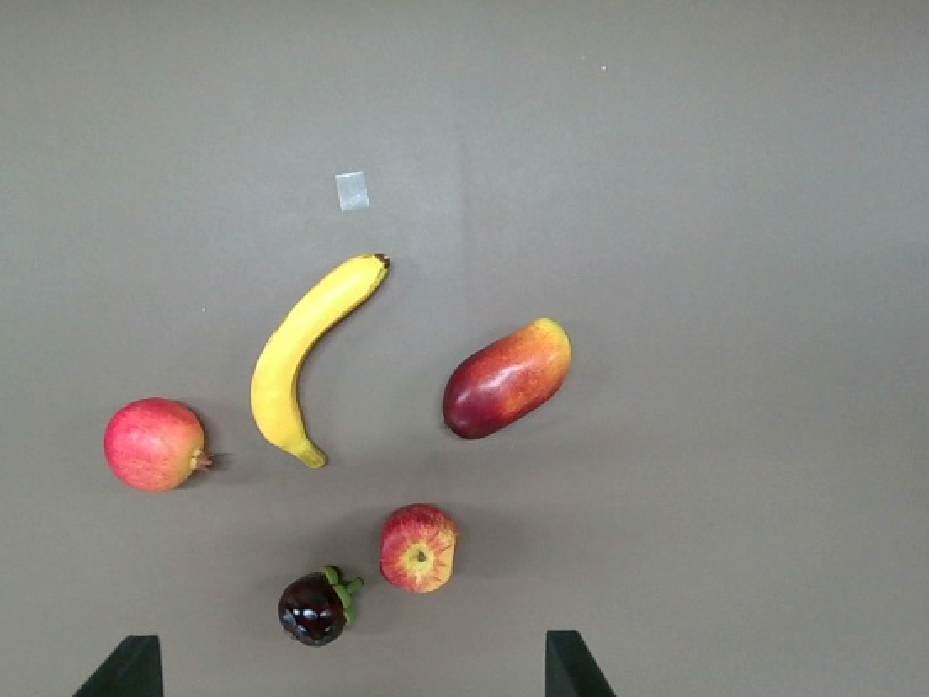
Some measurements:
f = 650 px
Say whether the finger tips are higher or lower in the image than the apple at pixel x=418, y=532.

Lower.

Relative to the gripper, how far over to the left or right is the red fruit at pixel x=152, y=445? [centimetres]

Left 19 centimetres.

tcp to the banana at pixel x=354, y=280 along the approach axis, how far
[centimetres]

Approximately 37 centimetres.

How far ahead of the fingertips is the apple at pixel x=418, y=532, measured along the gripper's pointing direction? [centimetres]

Approximately 36 centimetres.

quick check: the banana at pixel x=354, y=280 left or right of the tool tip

Left.

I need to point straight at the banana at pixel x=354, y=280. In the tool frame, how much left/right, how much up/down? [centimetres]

Left 3 centimetres; up 13 centimetres.

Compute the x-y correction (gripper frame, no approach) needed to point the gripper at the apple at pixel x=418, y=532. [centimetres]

Right 3 centimetres; down 8 centimetres.

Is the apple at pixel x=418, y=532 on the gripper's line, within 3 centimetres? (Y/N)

N.

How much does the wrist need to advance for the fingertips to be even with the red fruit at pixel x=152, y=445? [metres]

Approximately 0.35 metres.

